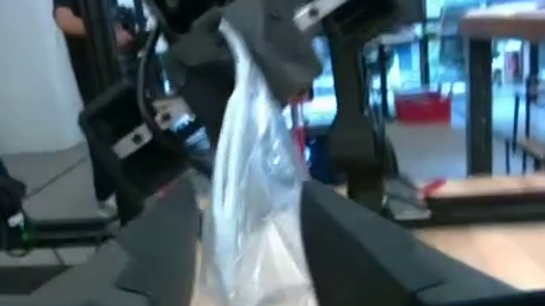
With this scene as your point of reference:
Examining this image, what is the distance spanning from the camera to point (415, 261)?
2.79 inches

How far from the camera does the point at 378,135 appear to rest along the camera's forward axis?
2.131 feet

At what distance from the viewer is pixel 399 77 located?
16.874 feet

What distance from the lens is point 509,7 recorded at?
1449 mm

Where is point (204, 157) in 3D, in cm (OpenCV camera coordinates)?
(-4.0, 0.3, 25.9)

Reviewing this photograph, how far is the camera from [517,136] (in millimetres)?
1440

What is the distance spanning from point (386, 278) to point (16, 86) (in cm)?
507.1

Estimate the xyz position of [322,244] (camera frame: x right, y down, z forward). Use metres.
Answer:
(0.010, 0.018, 0.095)

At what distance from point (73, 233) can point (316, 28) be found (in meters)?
0.637

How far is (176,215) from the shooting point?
0.083 meters

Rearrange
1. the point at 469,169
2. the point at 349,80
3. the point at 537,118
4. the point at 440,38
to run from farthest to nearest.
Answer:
the point at 440,38 → the point at 469,169 → the point at 537,118 → the point at 349,80

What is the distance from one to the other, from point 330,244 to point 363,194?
1.997ft

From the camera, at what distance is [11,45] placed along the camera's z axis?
13.853 ft

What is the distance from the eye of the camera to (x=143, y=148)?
25.8cm

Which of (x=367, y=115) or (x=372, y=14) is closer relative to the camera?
(x=372, y=14)

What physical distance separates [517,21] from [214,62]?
4.129 feet

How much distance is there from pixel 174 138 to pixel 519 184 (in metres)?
0.687

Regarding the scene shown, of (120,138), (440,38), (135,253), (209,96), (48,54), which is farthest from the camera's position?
(440,38)

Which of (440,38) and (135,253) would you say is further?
(440,38)

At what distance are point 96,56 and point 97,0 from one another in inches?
3.17

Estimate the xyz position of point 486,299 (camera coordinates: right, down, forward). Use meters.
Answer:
(0.021, 0.015, 0.049)

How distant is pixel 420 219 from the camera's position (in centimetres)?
68.4

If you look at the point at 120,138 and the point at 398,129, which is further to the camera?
the point at 398,129
